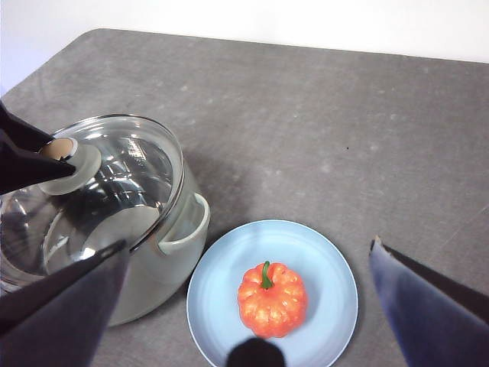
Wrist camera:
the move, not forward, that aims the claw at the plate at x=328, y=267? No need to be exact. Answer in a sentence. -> To center the plate at x=328, y=267 on the tool axis, the gripper moves 4 in to the right and 7 in down.
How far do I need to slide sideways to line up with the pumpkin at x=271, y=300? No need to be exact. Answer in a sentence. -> The lateral shift required before the jaws line up with the pumpkin at x=271, y=300 is 1 in to the right.
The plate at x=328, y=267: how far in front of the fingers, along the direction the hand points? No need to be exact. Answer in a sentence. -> The forward distance from the fingertips along the gripper's pointing direction to the plate at x=328, y=267 is 10 in.
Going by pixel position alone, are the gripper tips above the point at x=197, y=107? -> No.
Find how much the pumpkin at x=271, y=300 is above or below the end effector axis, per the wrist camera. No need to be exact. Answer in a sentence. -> On the wrist cam picture, the pumpkin at x=271, y=300 is away from where the fingers aim, vertically, by 7 in down.
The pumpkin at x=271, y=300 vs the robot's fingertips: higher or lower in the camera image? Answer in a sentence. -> The pumpkin at x=271, y=300 is lower in the camera image.
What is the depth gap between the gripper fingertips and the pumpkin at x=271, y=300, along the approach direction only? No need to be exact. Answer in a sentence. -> Counting only the direction the gripper points, the pumpkin at x=271, y=300 is ahead of the jaw tips by 7 in.
